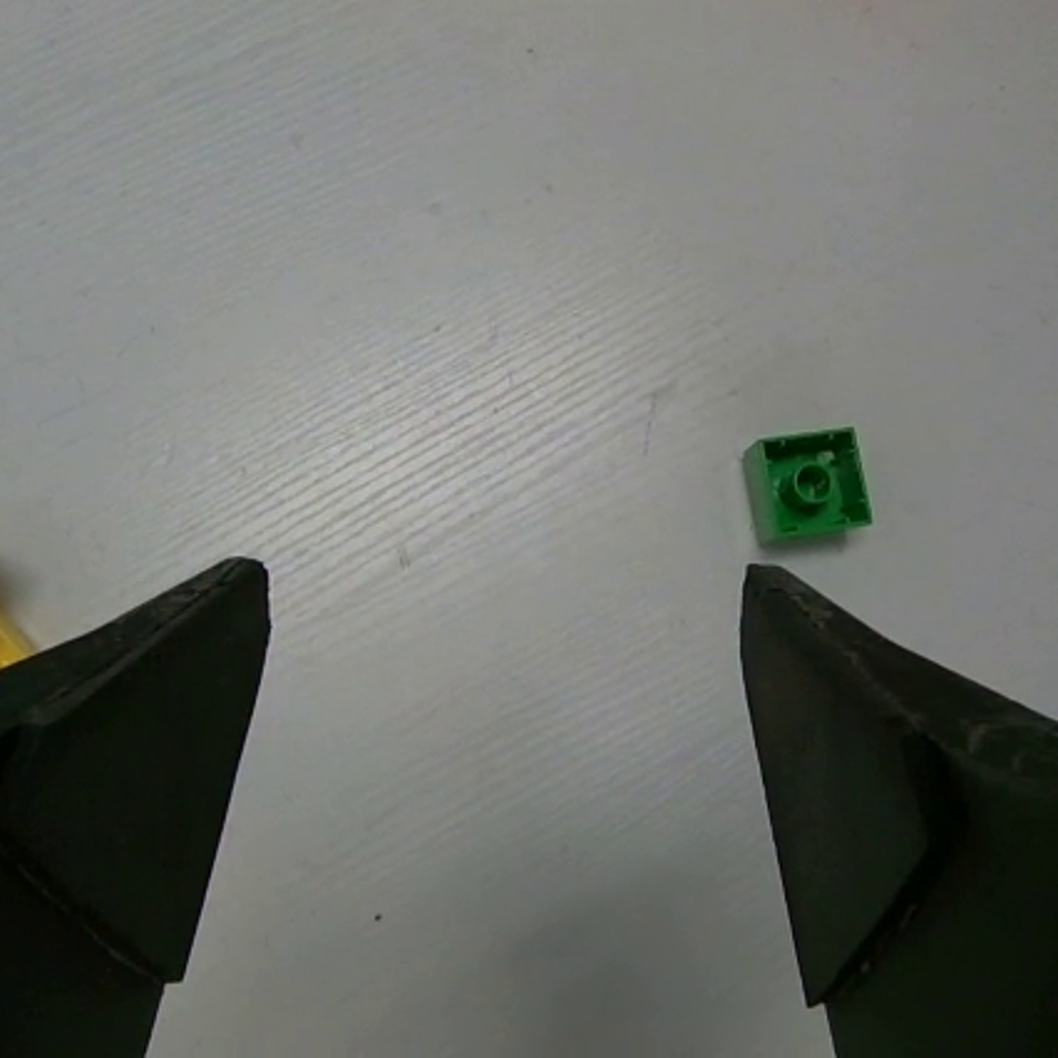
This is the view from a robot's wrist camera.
**Tell me the distance from the viewpoint to the green lego at (805, 480).
a) 62.9cm
b) 16.0cm
c) 124.9cm
d) 31.7cm**
d) 31.7cm

**What's the actual width across the green lego at (805, 480)?
a) 1.7cm
b) 0.8cm
c) 3.6cm**
c) 3.6cm

